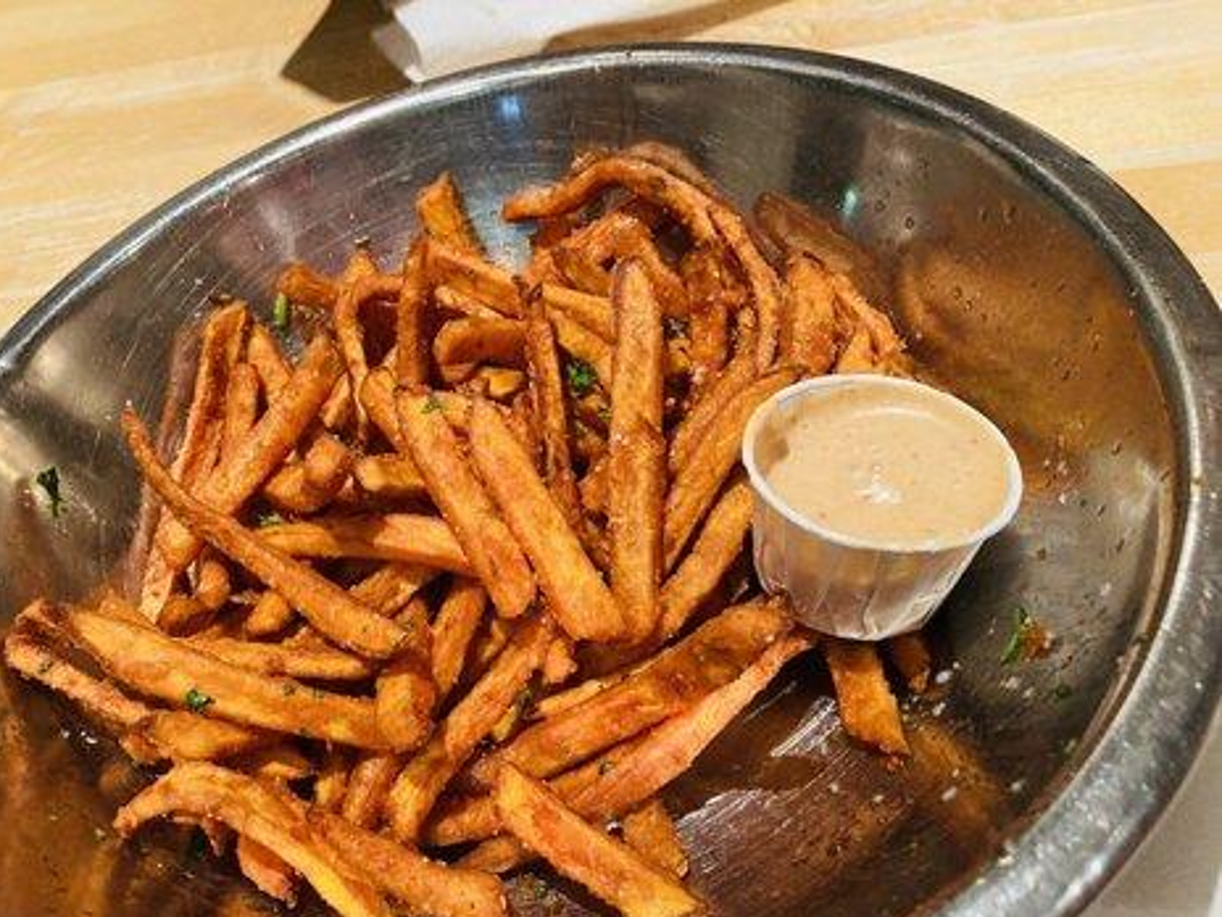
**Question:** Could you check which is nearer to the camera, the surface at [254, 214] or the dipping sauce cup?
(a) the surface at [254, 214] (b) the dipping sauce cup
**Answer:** b

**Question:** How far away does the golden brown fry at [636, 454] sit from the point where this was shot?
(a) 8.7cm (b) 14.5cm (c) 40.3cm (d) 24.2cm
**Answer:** c

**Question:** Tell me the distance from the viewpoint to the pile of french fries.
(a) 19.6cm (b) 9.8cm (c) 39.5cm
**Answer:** c

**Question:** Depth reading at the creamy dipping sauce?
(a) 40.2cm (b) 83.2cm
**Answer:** a

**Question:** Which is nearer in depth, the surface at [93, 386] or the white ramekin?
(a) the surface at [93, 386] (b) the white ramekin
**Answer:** b

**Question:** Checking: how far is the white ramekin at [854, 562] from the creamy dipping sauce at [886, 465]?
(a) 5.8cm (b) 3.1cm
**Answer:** b

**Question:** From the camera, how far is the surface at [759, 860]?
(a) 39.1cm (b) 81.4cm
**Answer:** a

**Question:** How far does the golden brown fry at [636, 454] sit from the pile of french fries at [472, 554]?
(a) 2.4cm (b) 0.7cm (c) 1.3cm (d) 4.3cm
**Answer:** d

